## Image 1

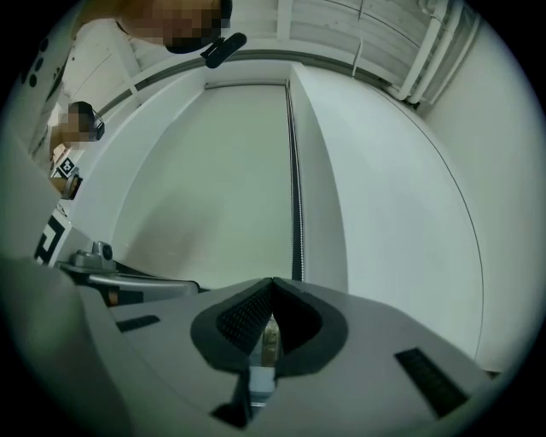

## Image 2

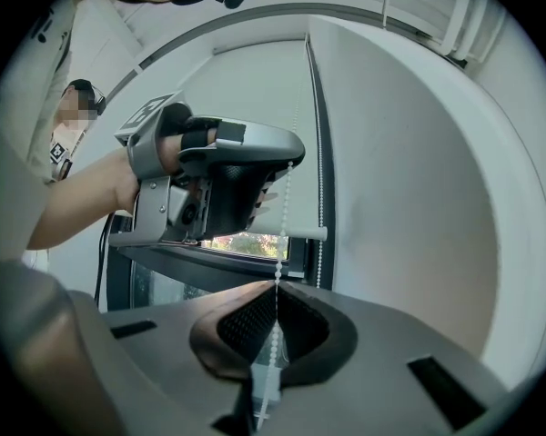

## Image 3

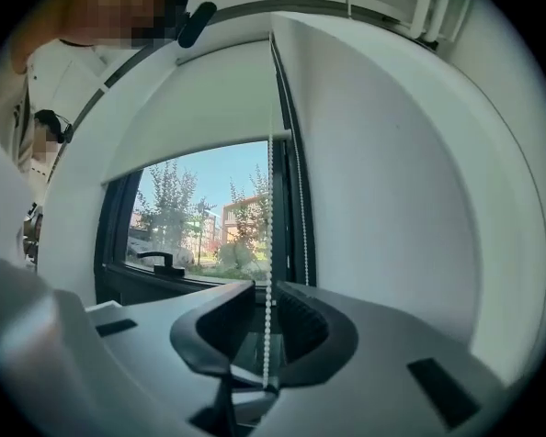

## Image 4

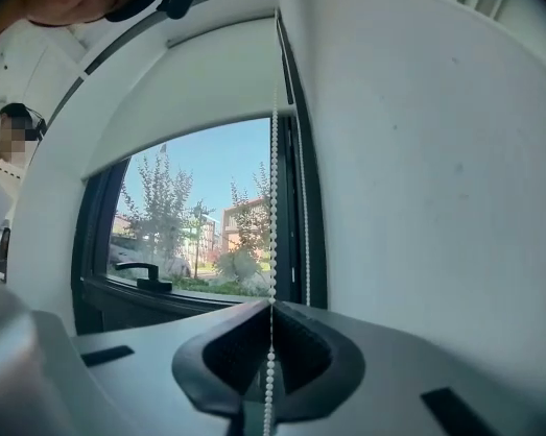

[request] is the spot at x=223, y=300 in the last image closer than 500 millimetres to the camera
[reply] Yes
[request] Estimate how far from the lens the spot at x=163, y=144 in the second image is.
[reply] 97 millimetres
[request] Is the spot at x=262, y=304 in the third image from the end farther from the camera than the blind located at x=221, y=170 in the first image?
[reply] No
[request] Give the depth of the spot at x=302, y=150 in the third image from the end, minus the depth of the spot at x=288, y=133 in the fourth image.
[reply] -214 millimetres
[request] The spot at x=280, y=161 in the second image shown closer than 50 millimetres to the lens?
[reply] No
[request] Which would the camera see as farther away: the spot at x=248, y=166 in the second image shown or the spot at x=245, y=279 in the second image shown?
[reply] The spot at x=245, y=279 in the second image shown
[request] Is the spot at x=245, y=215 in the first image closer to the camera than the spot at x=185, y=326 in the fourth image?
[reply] No
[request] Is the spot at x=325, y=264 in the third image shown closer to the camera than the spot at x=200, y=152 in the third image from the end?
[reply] No
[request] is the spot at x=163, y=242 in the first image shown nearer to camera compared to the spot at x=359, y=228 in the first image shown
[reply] No
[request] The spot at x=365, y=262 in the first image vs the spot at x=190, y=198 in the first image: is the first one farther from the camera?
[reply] No
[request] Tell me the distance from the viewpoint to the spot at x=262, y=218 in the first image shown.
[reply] 389 millimetres
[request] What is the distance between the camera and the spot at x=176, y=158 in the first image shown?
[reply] 466 millimetres
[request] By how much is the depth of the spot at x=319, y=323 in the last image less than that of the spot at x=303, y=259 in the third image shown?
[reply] 164 millimetres
